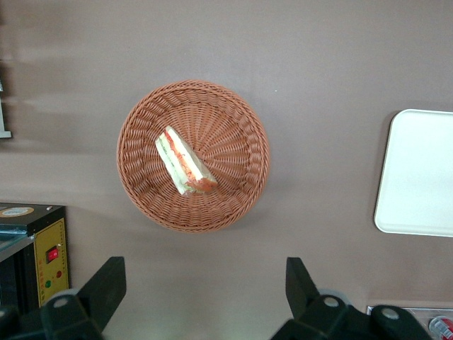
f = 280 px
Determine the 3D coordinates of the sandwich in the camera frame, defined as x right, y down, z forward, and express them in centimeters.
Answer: (-6.2, 0.5, 46.2)
